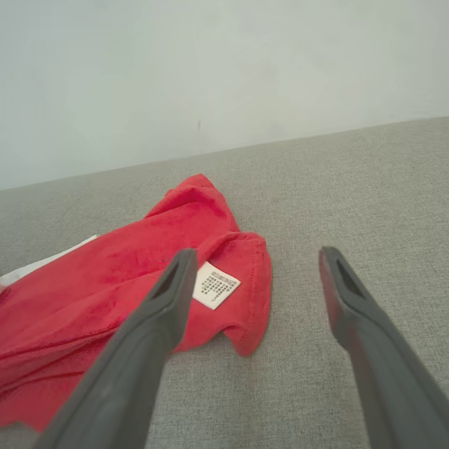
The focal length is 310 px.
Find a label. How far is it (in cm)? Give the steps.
Position in the image: (213, 285)
Edges: (203, 304), (222, 271)
Span in pixels = √((222 − 203)² + (304 − 271)²) = 38 px
Physical span ≈ 2.6 cm
Distance from the camera = focal length × physical span ÷ span in pixels = 310 × 2.6 ÷ 38 = 21.2 cm
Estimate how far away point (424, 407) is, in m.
0.059
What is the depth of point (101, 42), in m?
0.519
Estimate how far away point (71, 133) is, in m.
0.615
